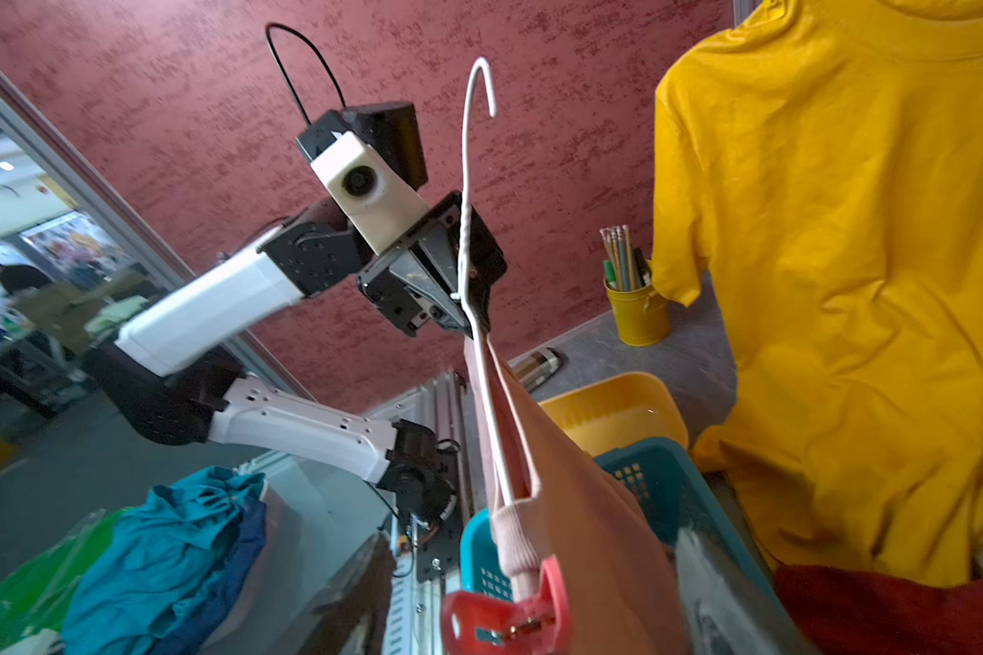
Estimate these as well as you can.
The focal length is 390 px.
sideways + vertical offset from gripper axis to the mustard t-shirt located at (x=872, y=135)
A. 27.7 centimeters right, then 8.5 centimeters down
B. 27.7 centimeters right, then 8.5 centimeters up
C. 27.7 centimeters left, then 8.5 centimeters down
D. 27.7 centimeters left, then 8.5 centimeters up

B.

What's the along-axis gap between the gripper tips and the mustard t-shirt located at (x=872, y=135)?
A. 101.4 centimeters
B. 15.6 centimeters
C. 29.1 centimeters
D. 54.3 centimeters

C.

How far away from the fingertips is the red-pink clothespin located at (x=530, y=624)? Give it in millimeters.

16 millimeters

